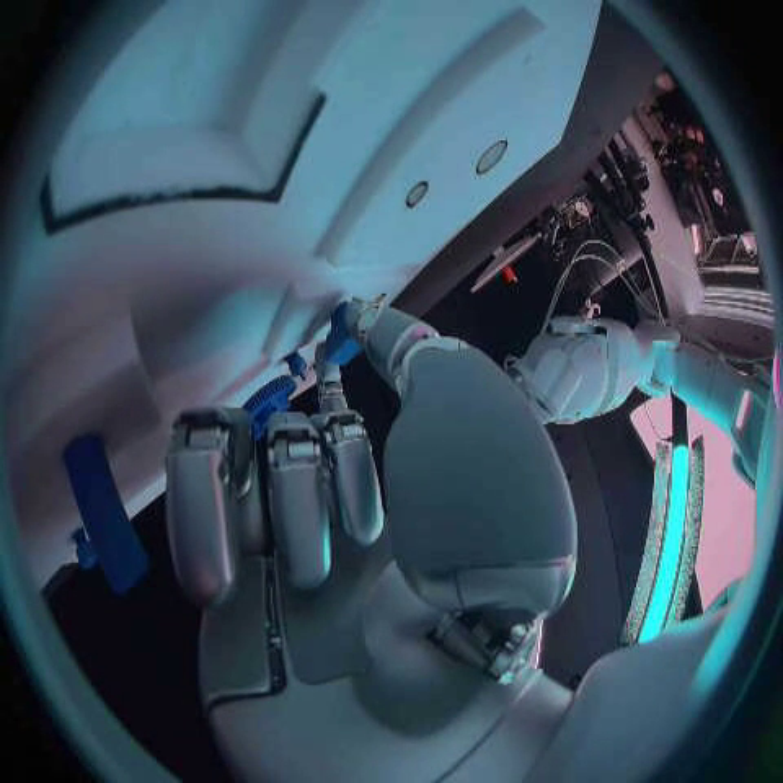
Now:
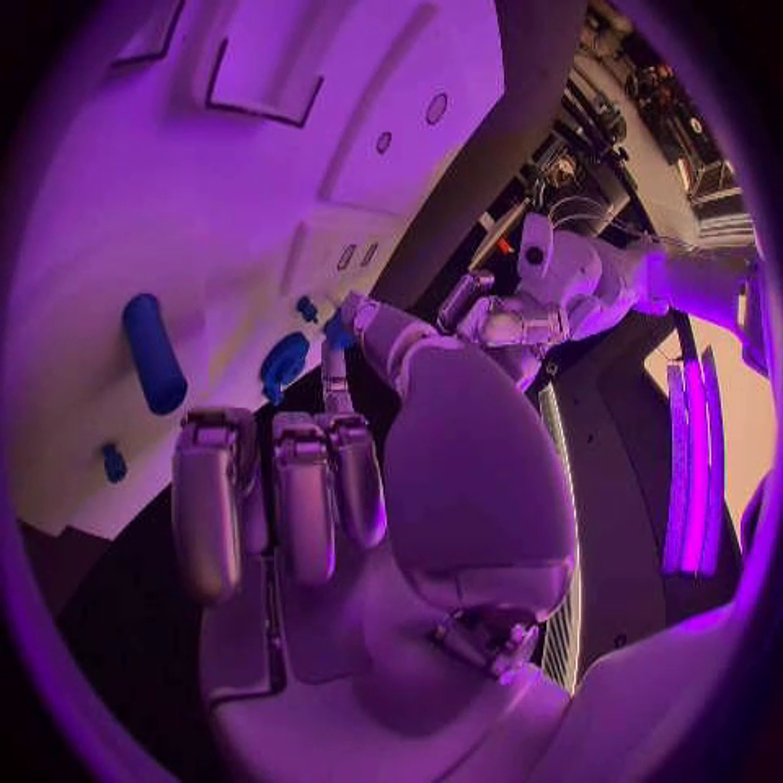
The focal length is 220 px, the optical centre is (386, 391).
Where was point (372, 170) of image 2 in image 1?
[393, 226]
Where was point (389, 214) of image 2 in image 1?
[402, 265]
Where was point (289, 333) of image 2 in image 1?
[274, 378]
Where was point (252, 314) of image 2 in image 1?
[228, 376]
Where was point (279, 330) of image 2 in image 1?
[262, 379]
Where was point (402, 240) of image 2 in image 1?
[411, 281]
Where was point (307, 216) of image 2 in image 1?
[300, 277]
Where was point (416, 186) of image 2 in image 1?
[440, 236]
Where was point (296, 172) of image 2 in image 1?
[284, 229]
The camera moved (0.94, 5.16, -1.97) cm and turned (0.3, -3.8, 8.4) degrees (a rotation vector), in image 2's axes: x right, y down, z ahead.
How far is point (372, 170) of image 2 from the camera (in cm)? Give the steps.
Match in image 1: (393, 226)
Lens distortion: too large to triangulate
Depth ~ 11.6 cm
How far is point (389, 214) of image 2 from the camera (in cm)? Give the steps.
Match in image 1: (402, 265)
Lens distortion: too large to triangulate
Depth ~ 17.7 cm
